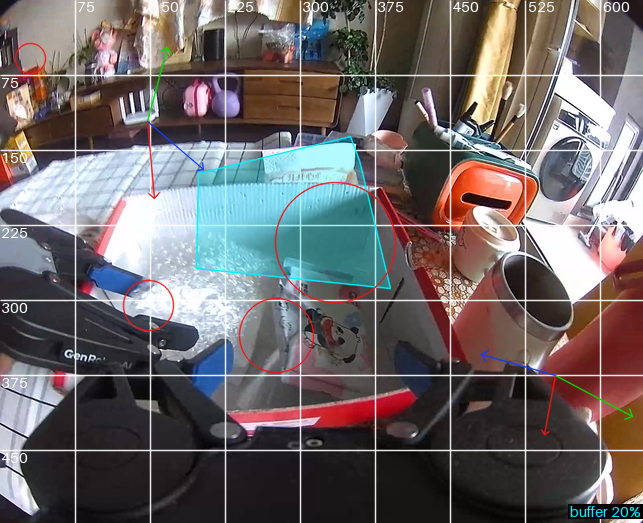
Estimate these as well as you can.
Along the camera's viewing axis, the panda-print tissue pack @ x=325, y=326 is 24.1 cm out.
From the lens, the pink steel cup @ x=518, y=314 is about 17.5 cm away.
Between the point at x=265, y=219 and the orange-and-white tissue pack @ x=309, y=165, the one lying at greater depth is the orange-and-white tissue pack @ x=309, y=165.
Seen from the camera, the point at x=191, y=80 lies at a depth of 139.8 cm.
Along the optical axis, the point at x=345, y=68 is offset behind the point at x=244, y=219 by 98.2 cm.
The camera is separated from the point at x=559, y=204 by 138.9 cm.
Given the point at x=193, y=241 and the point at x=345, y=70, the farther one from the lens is the point at x=345, y=70.
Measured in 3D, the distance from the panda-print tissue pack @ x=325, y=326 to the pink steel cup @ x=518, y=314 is 15.1 cm.
